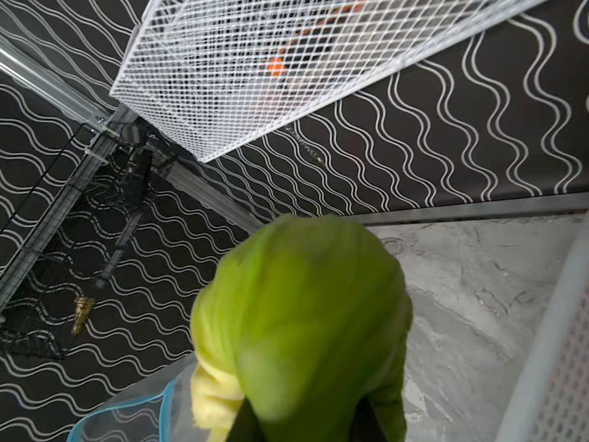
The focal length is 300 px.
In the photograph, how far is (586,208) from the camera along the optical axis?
1.075 ft

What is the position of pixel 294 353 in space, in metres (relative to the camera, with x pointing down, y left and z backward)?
(0.029, 0.000, -0.071)

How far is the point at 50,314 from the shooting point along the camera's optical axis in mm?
559

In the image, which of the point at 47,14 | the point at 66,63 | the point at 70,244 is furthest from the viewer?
the point at 70,244

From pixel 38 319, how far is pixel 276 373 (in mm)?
667

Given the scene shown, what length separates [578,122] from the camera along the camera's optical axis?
0.286 metres

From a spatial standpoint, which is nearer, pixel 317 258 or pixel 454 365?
pixel 317 258

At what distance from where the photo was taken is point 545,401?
0.683ft

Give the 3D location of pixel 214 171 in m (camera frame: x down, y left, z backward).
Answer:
(-0.106, 0.183, -0.688)

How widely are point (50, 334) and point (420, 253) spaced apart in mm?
654

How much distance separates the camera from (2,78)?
538 millimetres

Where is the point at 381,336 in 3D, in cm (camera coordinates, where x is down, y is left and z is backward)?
(2.8, -2.3, -7.8)

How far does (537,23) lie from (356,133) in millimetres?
218

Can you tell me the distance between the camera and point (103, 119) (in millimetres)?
599

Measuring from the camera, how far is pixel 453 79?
0.302 m

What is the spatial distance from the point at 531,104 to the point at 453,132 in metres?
0.079

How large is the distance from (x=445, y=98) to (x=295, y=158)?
26.5 cm

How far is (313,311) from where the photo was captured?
0.074 m

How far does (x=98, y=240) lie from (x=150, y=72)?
49.9 cm

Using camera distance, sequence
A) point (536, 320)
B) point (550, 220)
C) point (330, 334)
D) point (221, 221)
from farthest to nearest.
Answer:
point (221, 221) → point (550, 220) → point (536, 320) → point (330, 334)

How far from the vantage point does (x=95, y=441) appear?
0.285m

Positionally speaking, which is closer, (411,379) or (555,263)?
(555,263)
